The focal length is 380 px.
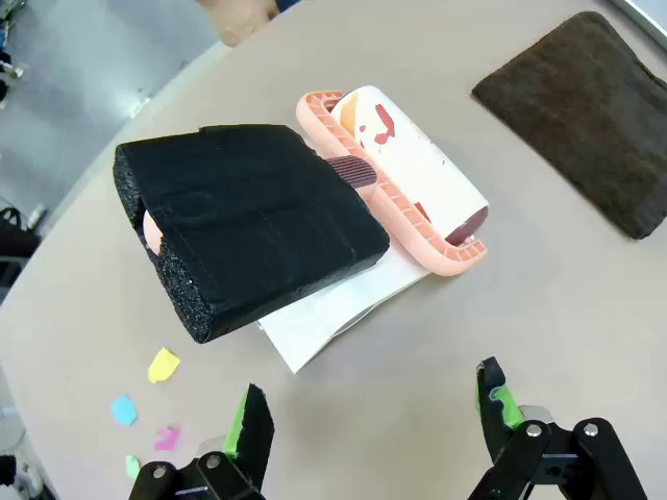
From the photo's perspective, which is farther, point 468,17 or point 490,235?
point 468,17

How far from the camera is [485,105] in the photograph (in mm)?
250

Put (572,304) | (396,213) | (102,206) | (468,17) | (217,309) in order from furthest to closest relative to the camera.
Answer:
1. (102,206)
2. (468,17)
3. (572,304)
4. (396,213)
5. (217,309)

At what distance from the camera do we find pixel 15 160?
1079 millimetres

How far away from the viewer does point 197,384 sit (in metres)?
0.264

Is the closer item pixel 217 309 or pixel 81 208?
pixel 217 309

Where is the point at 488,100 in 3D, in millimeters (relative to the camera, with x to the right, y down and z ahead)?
(114, -114, 248)

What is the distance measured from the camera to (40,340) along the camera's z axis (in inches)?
12.17

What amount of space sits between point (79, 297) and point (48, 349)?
0.257 ft

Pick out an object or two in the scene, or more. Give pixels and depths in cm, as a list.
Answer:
- black sponge (251,223): 12.9 cm
- pink roller (417,172): 19.6 cm

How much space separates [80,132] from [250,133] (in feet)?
5.020

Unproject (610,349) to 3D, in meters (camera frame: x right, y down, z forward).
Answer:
(0.189, 0.065, 0.206)

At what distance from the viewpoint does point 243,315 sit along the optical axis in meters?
0.114

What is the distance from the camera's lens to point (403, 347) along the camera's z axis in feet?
0.780

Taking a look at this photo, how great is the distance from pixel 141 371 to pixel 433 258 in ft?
0.810

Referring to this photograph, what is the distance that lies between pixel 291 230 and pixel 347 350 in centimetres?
13.4

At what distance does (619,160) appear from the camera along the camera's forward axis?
0.214 meters

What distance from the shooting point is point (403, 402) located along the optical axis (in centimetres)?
23.2
